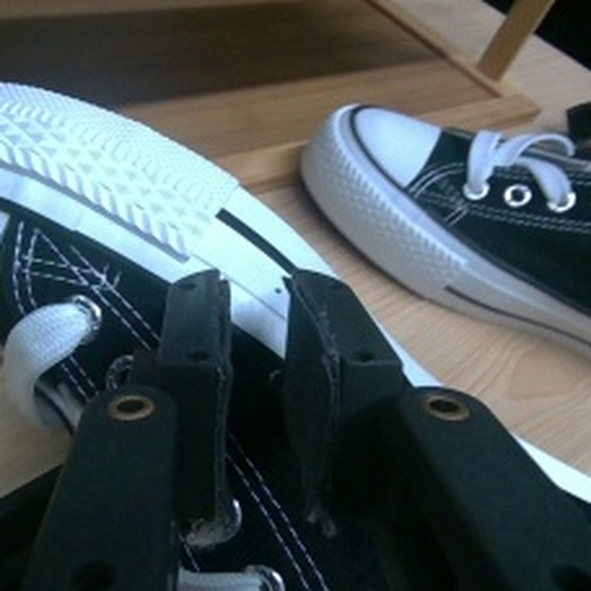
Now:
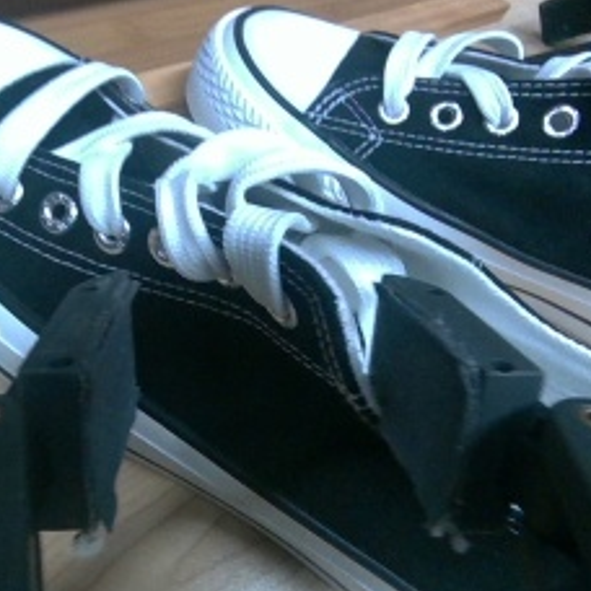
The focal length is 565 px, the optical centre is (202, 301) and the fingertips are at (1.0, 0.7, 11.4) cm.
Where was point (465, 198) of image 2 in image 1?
[531, 258]
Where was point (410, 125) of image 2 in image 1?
[489, 201]
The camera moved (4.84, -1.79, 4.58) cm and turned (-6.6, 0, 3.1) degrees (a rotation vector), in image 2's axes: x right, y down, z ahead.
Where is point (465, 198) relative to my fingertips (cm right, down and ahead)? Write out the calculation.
In image 1: (531, 258)
Lens distortion: small
Without the rotation = (531, 258) rotated by (6.6, 0, -3.1) degrees = (532, 173)
Shift in x = 532 − 465 = 67 px
Pixels from centre = 532 − 202 = 330 px
Depth = (focal length × move right − pixels from centre × move ahead) / shift = (565 × 4.84 − 330 × 4.58) / 67 = (2734.6 − 1511.4) / 67 = 1223.2 / 67 = 18.3 cm
Right of the camera = (x − centre x) × depth / focal length = (465 − 202) × 18.3 / 565 = 8.5 cm
Down from the camera = (y − centre y) × depth / focal length = (198 − 301) × 18.3 / 565 = -3.3 cm
Offset = (right, down, depth) − fingertips = (8.5, -3.3, 18.3) − (1.0, 0.7, 11.4) = (7.5, -4.0, 6.9) cm
Is that point where the fingertips would close? no
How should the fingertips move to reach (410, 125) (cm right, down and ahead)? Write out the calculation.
In image 1: (489, 201)
Lens distortion: small
Without the rotation = (489, 201) rotated by (6.6, 0, -3.1) degrees = (490, 116)
Shift in x = 490 − 410 = 80 px
Pixels from centre = 490 − 202 = 288 px
Depth = (focal length × move right − pixels from centre × move ahead) / shift = (565 × 4.84 − 288 × 4.58) / 80 = (2734.6 − 1319.04) / 80 = 1415.56 / 80 = 17.7 cm
Right of the camera = (x − centre x) × depth / focal length = (410 − 202) × 17.7 / 565 = 6.5 cm
Down from the camera = (y − centre y) × depth / focal length = (125 − 301) × 17.7 / 565 = -5.5 cm
Offset = (right, down, depth) − fingertips = (6.5, -5.5, 17.7) − (1.0, 0.7, 11.4) = (5.5, -6.2, 6.3) cm
Is that point where the fingertips would close? no
